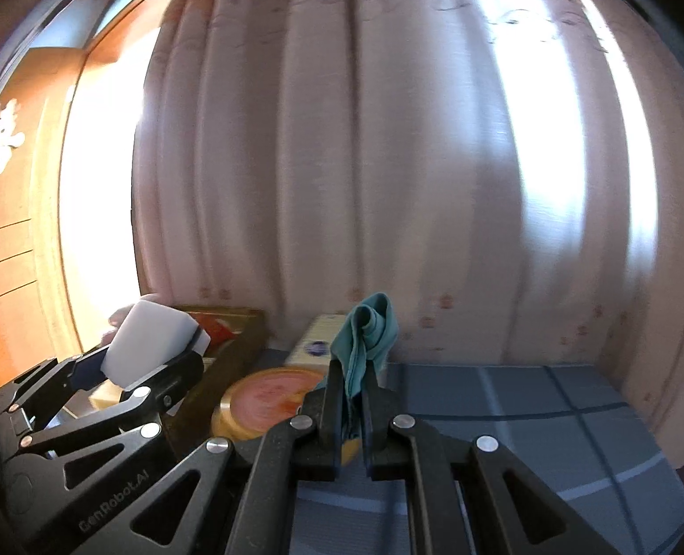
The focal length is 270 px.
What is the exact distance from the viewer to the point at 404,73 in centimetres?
23.9

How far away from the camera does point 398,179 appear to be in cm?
28.4

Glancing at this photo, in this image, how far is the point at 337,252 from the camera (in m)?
0.325

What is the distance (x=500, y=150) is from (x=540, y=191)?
0.071m

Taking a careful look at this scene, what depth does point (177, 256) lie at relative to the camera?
0.355 metres

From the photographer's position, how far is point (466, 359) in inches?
12.17

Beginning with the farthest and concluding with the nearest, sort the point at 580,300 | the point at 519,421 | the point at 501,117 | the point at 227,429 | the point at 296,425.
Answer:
the point at 580,300, the point at 501,117, the point at 519,421, the point at 227,429, the point at 296,425

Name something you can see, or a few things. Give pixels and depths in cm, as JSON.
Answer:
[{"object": "teal cloth", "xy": [367, 339], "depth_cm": 10.4}]

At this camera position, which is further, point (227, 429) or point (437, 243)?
point (437, 243)

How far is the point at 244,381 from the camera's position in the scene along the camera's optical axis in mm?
197

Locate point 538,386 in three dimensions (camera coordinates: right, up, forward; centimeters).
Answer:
(23.3, -12.4, 23.9)

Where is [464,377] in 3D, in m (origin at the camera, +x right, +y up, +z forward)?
(0.143, -0.115, 0.279)

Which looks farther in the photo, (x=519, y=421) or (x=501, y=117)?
(x=501, y=117)

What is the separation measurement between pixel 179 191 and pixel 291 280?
0.210m

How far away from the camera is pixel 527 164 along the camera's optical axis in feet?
0.779

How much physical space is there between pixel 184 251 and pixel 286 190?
0.603ft

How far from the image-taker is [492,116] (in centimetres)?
21.7

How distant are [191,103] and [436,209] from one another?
0.371m
